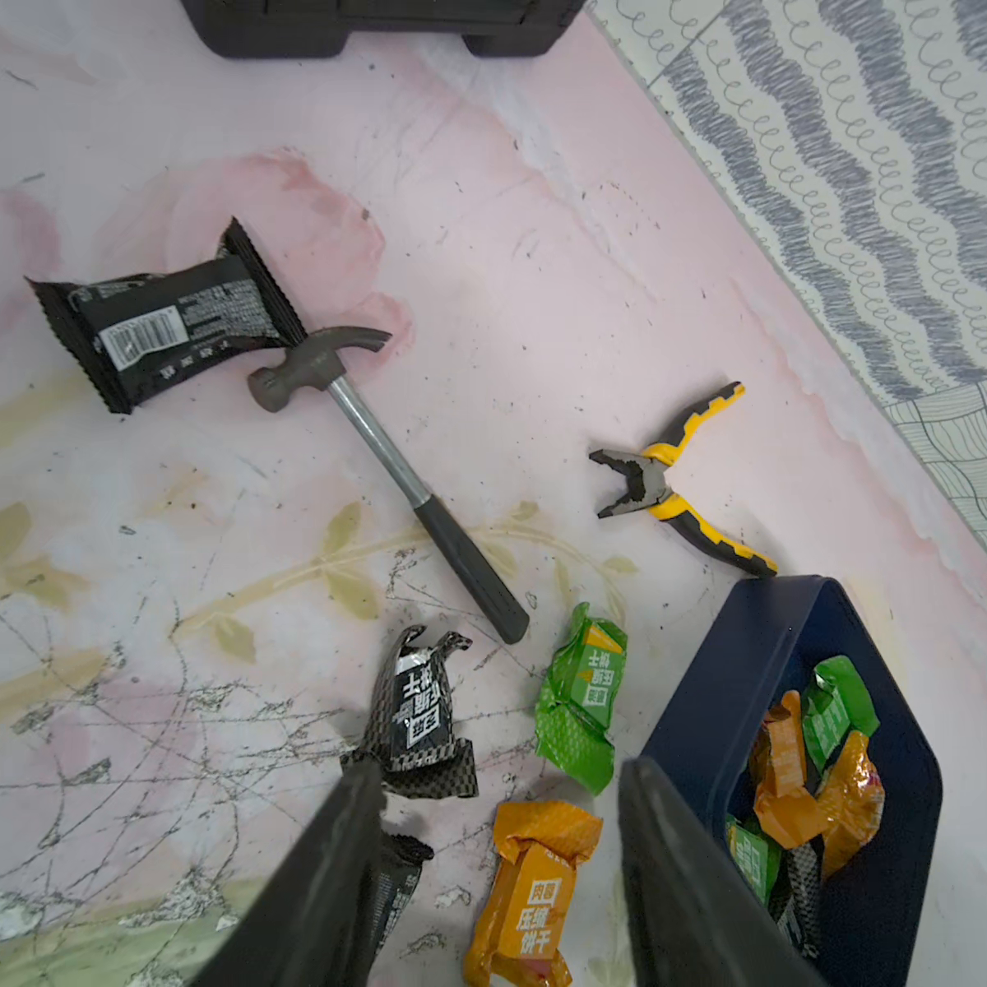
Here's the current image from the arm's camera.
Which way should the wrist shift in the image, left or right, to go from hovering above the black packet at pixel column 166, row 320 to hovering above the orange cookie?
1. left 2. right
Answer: 2
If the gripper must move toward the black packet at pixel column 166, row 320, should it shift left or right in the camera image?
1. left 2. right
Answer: 1
